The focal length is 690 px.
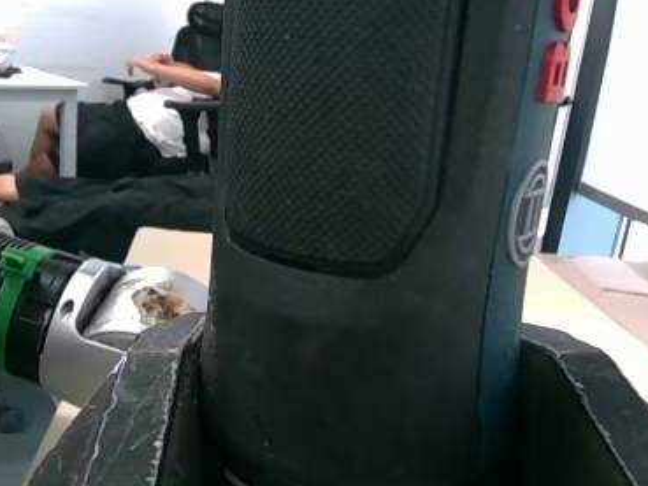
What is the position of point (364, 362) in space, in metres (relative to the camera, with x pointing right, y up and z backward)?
(0.004, -0.012, -0.067)

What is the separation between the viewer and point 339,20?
2.40 inches

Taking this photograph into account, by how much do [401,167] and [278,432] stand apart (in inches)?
1.19

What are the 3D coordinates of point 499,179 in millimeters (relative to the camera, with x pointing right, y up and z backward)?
(16, 6, -65)

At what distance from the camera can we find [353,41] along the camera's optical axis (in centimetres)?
6.1

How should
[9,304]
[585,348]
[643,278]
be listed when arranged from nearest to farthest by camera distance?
1. [585,348]
2. [9,304]
3. [643,278]

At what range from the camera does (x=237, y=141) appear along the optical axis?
0.068m

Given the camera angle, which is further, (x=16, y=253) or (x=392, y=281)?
(x=16, y=253)

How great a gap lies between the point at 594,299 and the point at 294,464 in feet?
1.988

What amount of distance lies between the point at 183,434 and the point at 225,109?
33 mm

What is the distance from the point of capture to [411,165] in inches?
2.46

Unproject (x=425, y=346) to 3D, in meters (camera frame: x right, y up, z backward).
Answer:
(0.010, -0.010, -0.067)

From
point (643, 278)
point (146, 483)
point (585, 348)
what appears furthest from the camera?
point (643, 278)

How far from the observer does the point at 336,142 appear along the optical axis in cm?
6.3

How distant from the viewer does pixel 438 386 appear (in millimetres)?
68

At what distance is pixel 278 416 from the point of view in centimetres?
7.1

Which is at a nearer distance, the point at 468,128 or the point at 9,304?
the point at 468,128

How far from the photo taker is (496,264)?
0.067m

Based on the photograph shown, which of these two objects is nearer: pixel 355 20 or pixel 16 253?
pixel 355 20

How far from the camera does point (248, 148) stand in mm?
67

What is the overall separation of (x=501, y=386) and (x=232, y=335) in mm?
29

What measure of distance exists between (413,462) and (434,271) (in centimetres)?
2.1

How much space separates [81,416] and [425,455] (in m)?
0.035
